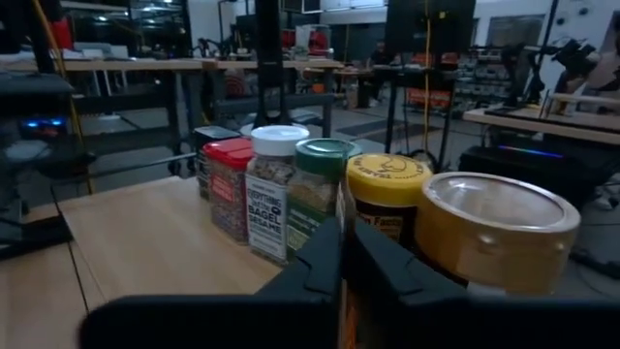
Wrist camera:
How far away from the viewer does the point at x=44, y=302 sit? Tell me briefly.
Answer:
1.3 feet.
the camera and the point at x=424, y=83 less than 4.8 feet apart? Answer yes or no.
Answer:
no
What's the z-distance of the point at x=278, y=91 from the camera? Tell me briefly.
Answer:
Approximately 5.9 feet.
Say the depth of the point at x=594, y=185. Tell me briefly.
Answer:
Around 4.8 feet.
Checking: how far is the point at x=492, y=281 from my camera right now? Tell me briefly.
Answer:
0.4 feet, roughly.
Verify: the point at x=514, y=135 has smaller depth from the camera than the point at x=209, y=292. Answer yes or no.
Answer:
no
